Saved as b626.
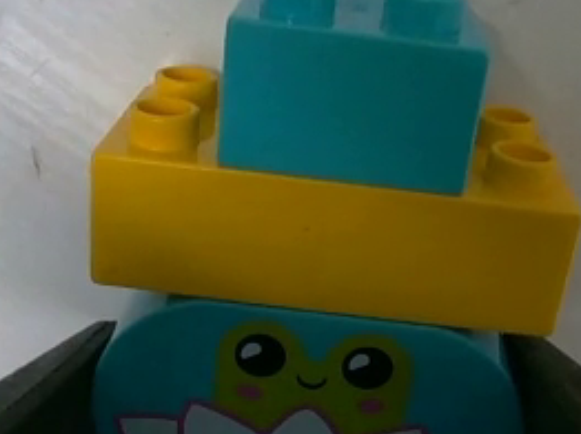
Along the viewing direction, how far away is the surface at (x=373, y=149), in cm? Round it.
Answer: Around 10cm.
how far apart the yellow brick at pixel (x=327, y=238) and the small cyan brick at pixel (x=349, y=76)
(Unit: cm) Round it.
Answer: Straight line: 2cm.
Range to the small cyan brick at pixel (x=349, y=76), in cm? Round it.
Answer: 10cm.
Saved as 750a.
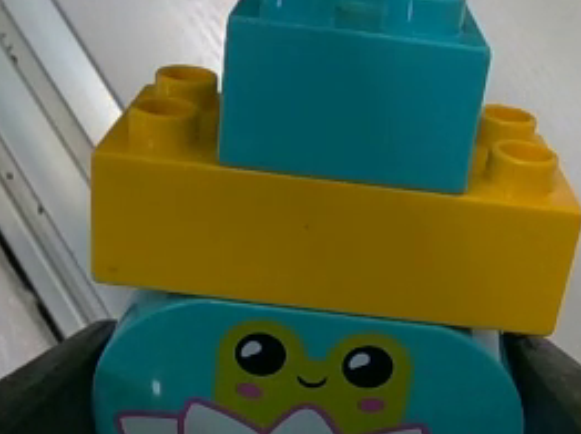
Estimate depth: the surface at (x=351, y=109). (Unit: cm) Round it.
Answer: Around 11cm.
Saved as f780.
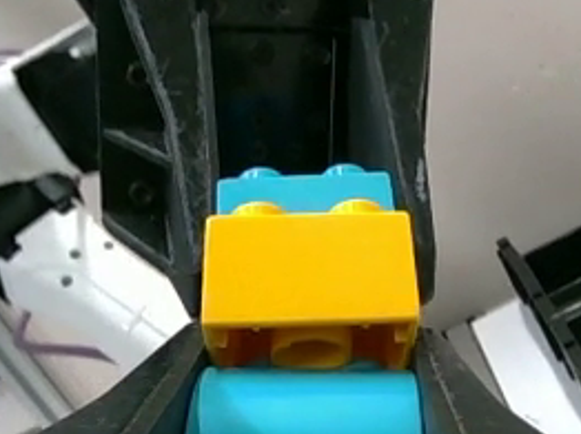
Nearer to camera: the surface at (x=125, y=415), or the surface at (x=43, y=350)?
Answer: The nearer one is the surface at (x=125, y=415).
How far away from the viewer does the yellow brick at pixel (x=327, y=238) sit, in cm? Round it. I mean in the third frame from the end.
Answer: About 11cm.
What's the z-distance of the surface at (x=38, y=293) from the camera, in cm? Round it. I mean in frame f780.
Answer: 55cm, roughly.
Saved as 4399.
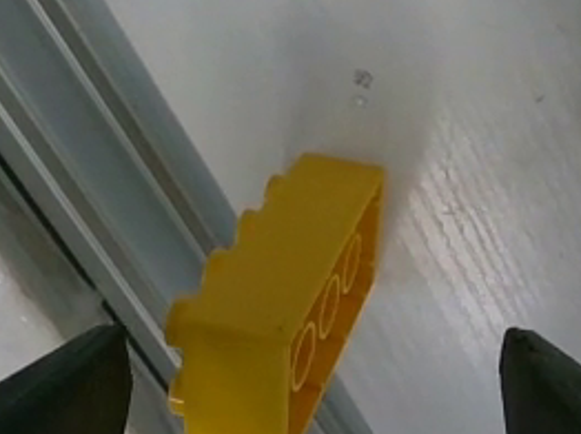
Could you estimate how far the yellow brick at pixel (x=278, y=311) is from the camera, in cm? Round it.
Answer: The camera is 15cm from the yellow brick at pixel (x=278, y=311).
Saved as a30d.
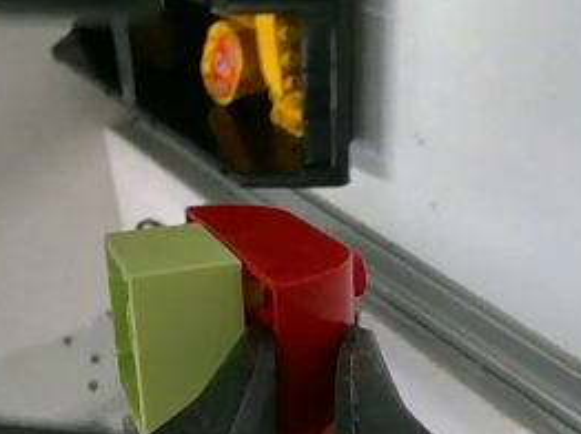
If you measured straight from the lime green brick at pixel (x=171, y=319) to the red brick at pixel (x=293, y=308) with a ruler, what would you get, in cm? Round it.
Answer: I get 2cm.
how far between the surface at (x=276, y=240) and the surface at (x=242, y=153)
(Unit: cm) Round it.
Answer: Close to 40cm.
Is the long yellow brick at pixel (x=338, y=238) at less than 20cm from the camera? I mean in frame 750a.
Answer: Yep
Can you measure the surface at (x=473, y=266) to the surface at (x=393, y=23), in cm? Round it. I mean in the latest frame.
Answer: Estimated: 15cm.
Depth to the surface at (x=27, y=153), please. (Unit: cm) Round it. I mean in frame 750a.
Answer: Maybe 35cm.
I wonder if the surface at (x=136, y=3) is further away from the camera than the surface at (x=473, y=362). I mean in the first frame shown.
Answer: Yep
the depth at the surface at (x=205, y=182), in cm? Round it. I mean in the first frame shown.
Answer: 10cm from the camera.
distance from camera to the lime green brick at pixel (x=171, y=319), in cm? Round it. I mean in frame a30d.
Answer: Depth: 15cm.
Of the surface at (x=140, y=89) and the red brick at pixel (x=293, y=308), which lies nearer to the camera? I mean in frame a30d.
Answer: Should be the red brick at pixel (x=293, y=308).
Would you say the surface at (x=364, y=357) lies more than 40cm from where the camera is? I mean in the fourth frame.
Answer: Nope
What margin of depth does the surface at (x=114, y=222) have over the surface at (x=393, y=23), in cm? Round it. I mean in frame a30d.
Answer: Close to 46cm.
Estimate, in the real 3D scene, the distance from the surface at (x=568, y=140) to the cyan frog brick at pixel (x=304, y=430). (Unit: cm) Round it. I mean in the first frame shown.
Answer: Best guess: 7cm.
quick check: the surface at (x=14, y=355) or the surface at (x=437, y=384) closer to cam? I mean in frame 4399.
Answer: The surface at (x=437, y=384), it seems.
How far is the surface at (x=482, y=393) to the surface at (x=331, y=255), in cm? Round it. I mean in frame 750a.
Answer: approx 3cm
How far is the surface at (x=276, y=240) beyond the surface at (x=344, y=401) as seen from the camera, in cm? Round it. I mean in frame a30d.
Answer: About 5cm.
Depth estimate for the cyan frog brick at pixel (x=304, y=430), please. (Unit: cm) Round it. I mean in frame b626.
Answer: The cyan frog brick at pixel (x=304, y=430) sits about 11cm away.
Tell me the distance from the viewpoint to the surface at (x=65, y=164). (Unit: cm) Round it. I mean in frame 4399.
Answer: Roughly 24cm from the viewpoint.
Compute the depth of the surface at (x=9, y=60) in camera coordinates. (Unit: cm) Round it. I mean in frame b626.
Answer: About 14cm.
